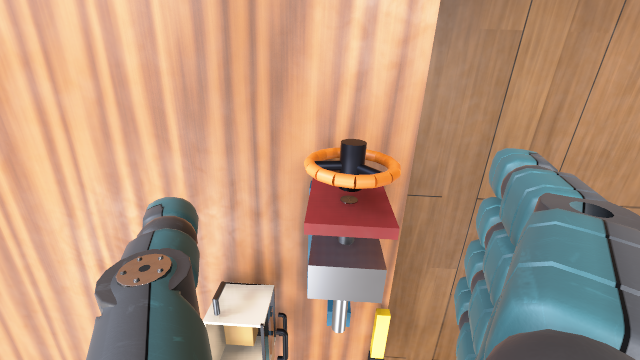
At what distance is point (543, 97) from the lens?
1137mm

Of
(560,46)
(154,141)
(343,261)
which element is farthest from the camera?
(560,46)

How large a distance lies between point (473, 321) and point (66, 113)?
0.571 meters

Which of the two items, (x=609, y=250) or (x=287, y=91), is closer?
(x=609, y=250)

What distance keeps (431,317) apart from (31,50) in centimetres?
186.3

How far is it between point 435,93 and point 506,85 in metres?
0.272

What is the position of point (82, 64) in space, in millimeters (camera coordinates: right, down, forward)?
(-336, -164, 404)

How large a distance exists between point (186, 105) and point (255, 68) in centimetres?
11.8

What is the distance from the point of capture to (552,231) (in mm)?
69

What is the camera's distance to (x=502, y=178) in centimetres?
13.4

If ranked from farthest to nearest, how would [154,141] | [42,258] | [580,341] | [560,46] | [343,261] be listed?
[560,46]
[42,258]
[154,141]
[343,261]
[580,341]

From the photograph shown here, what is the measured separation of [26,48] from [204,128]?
26.1cm

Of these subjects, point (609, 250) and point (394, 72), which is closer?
point (609, 250)

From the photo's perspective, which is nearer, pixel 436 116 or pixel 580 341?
pixel 580 341

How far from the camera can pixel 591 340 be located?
4.3 cm

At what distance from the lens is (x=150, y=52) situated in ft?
1.291

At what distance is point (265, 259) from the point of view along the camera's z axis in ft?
1.709

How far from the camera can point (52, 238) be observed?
527 millimetres

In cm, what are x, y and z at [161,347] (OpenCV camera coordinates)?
(-4.4, 4.7, 8.0)

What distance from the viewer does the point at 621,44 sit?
105.3 centimetres

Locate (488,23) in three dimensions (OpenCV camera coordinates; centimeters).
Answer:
(61.9, -57.5, 104.8)

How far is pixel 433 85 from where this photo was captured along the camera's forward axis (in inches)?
44.89

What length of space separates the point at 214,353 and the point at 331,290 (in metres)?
0.322
